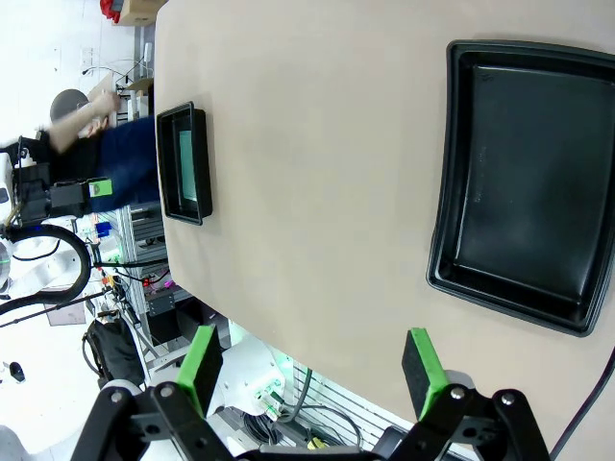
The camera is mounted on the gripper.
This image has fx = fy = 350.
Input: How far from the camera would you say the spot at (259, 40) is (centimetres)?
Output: 37.2 centimetres
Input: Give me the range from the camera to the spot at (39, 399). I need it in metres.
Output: 2.135 metres
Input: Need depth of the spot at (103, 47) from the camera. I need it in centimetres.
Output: 237.9 centimetres
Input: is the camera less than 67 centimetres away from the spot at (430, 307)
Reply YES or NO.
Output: YES
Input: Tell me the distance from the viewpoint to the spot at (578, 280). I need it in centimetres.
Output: 19.7 centimetres
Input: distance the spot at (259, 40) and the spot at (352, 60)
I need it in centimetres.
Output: 14.7 centimetres
